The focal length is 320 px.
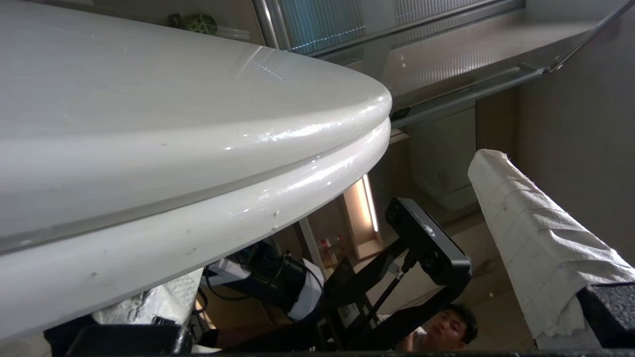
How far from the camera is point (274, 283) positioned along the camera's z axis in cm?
64.9

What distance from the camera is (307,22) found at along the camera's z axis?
1542mm

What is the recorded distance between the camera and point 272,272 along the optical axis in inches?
25.78

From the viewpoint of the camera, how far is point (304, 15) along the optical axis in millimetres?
1526

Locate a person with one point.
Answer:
(448, 327)

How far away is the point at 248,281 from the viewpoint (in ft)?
2.10
